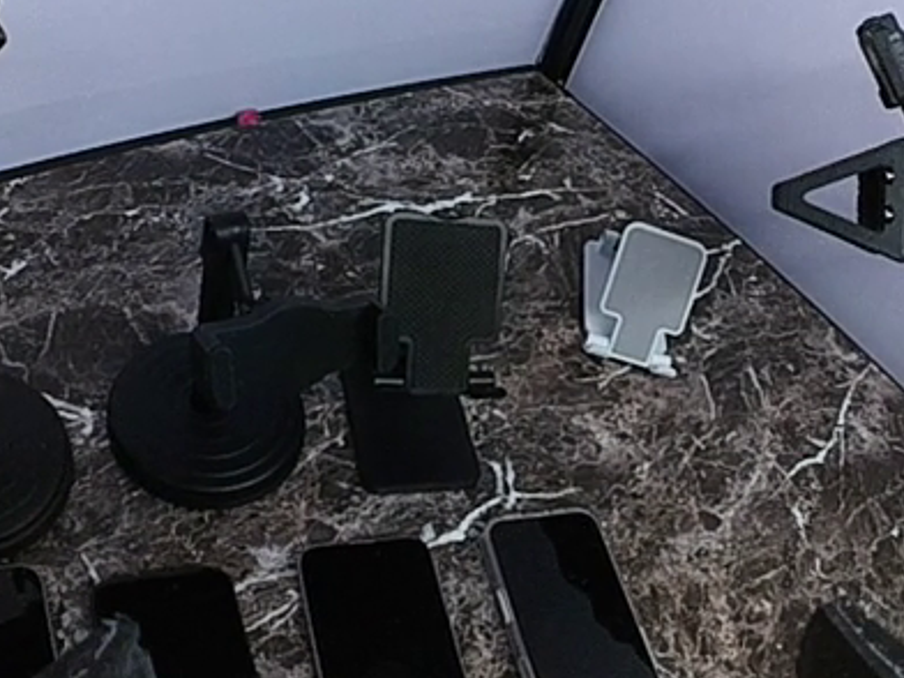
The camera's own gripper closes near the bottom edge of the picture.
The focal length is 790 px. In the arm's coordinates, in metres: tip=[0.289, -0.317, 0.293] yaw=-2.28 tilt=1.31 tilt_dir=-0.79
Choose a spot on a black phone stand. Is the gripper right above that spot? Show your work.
Black phone stand: pixel (430, 328)
Spot straight below the gripper: below the image
Gap right in the image ≈ 0.036 m
Gap up in the image ≈ 0.255 m
Image right, in the arm's axes = (cos(yaw), sin(yaw)) = (cos(-2.28), sin(-2.28)) = (-0.651, -0.759)
Image up, in the arm's axes = (-sin(yaw), cos(yaw)) = (0.759, -0.651)
Move = gap right * image right + gap up * image up = 0.036 * (-0.651, -0.759) + 0.255 * (0.759, -0.651) = (0.170, -0.193) m
Target = tip + move = (0.289, -0.317) + (0.170, -0.193) = (0.459, -0.510) m
Distance to move = sqrt(0.170^2 + (-0.193)^2) = 0.257 m
Lined up (within 0.02 m)? 0.257 >= 0.02, so no
